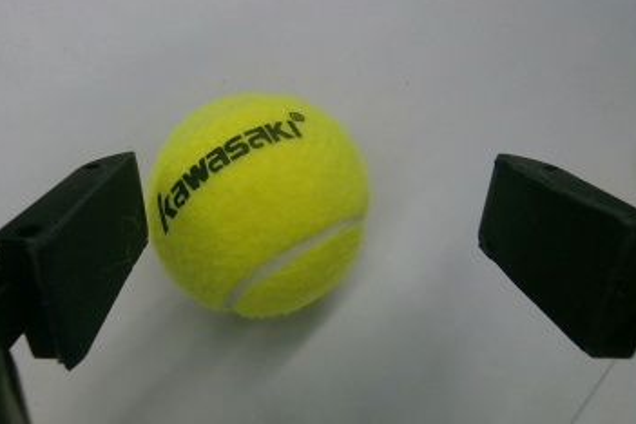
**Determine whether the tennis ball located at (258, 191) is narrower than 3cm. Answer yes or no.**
No

